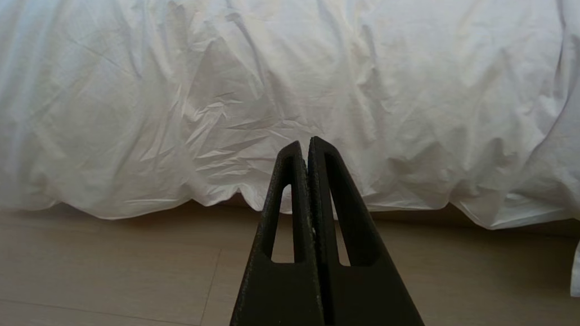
Looking through the camera, the spot at (560, 321) is about 79.6 cm away.
Looking through the camera, the spot at (318, 86) is about 56.3 cm away.
Looking through the camera, the spot at (302, 35) is about 56.2 cm away.
